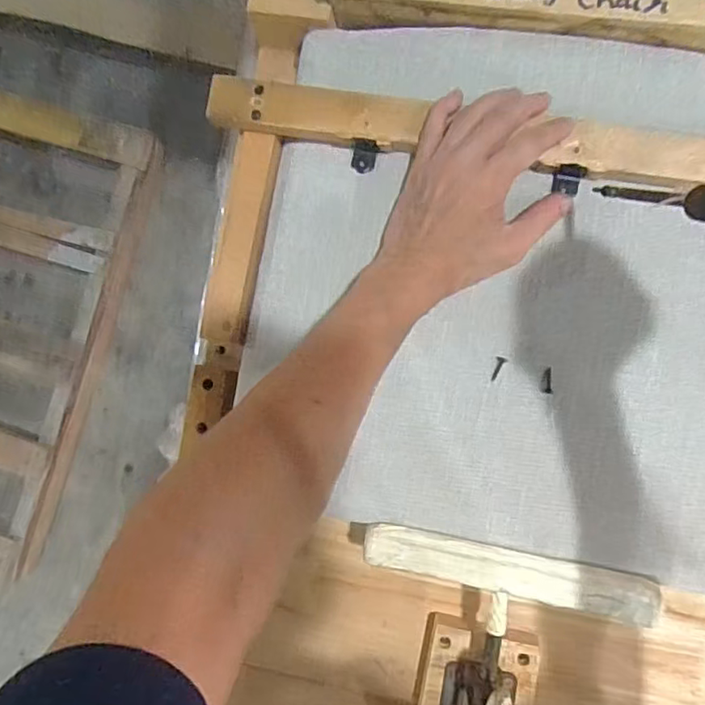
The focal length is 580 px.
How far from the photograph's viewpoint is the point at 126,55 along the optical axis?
4.172 ft

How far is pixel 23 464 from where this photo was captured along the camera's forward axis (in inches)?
48.17

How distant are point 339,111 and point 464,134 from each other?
97mm

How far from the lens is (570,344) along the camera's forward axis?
41.7 cm

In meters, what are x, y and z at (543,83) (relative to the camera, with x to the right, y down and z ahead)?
(0.139, -0.195, 0.422)

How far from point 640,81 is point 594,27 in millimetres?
54

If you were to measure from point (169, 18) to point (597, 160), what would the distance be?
110.2 centimetres

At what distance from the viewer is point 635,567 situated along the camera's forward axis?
0.407 meters

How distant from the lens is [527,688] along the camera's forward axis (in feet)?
1.490

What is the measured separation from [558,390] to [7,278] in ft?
4.366

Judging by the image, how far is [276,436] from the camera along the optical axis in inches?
10.99

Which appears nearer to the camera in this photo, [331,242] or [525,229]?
[525,229]

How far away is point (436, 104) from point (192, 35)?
991 millimetres

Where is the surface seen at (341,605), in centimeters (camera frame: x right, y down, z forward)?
(-0.9, 21.9, 50.2)

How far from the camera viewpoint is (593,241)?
0.418m

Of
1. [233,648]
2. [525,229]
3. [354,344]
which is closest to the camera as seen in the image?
[233,648]

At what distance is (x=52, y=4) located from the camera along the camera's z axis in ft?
4.244

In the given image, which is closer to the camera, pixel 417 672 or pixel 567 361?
pixel 567 361

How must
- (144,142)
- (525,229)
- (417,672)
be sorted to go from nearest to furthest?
(525,229)
(417,672)
(144,142)

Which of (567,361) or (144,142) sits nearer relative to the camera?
(567,361)

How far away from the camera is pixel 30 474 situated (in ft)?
4.023

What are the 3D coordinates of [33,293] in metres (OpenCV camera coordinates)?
(-0.725, -0.135, 1.320)
